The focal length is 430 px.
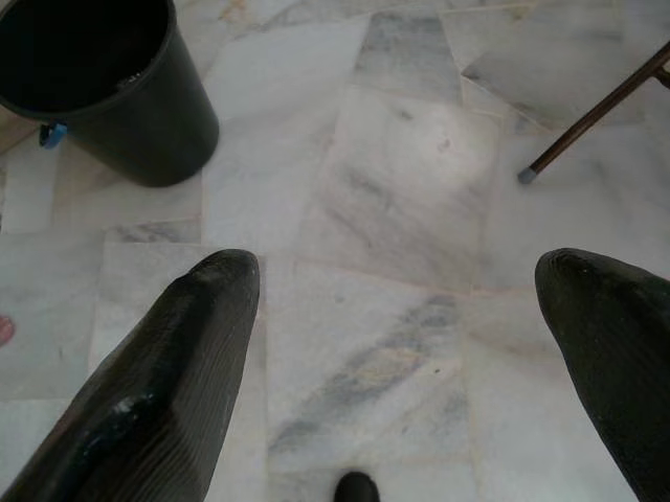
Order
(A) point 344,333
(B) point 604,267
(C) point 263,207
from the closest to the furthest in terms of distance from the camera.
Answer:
1. (B) point 604,267
2. (A) point 344,333
3. (C) point 263,207

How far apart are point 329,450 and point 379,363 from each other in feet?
0.494

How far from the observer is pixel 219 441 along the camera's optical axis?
3.01 inches

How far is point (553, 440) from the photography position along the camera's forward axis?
62.5cm

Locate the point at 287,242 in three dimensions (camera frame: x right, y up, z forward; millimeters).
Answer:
(-81, 9, 765)

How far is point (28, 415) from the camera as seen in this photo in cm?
73.7

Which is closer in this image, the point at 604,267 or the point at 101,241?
the point at 604,267

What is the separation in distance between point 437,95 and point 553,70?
0.239 metres

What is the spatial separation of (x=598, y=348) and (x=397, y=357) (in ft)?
2.043

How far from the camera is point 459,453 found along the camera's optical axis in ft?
2.072

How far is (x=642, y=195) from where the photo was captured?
777mm

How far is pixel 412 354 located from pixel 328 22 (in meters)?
0.684

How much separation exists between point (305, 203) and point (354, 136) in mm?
162

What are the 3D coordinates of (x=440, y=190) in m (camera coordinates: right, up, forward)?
(0.192, 0.101, 0.761)

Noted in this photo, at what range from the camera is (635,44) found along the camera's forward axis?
2.766ft

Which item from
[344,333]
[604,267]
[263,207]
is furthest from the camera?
[263,207]

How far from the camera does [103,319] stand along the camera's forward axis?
784 mm

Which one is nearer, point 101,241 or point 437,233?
point 437,233

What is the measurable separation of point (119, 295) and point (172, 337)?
82.6 centimetres

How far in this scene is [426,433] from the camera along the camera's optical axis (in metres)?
0.643

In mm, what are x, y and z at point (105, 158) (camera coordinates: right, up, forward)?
(-404, 158, 760)

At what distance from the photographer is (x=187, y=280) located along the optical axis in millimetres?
74
